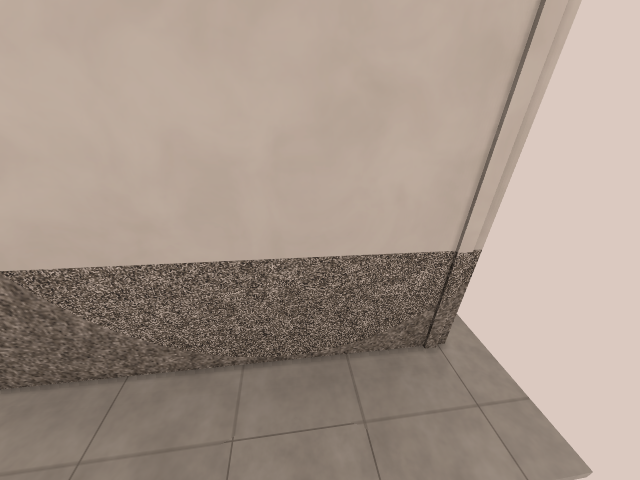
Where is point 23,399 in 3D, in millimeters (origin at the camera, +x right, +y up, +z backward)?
(-1445, -777, -1194)

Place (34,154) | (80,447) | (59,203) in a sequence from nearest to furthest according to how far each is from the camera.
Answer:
(34,154)
(59,203)
(80,447)

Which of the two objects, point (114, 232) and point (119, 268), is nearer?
point (114, 232)

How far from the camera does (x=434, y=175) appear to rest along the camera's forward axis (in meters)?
1.020

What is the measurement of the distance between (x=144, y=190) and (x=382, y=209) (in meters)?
0.924

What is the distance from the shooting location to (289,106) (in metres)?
0.828

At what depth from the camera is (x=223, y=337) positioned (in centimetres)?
127.8

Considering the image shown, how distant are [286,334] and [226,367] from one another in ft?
1.316

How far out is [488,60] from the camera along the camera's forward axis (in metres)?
0.848

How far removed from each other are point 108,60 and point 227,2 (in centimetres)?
38.3

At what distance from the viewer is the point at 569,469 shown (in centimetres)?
102.9

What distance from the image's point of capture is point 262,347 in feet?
4.443

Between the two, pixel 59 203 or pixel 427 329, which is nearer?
pixel 59 203

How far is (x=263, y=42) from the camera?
740 mm

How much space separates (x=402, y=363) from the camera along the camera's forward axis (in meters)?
1.439

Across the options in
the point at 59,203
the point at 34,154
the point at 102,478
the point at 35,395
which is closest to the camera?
the point at 34,154

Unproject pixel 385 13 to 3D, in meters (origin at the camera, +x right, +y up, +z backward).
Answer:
(0.200, 0.692, -0.748)

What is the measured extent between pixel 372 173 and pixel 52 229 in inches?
48.16

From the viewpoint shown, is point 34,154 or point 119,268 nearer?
point 34,154

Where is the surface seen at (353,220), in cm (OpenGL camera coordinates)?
(14.6, 8.5, -106.5)

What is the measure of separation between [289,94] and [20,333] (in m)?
1.557

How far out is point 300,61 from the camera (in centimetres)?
77.5

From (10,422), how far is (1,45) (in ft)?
4.989
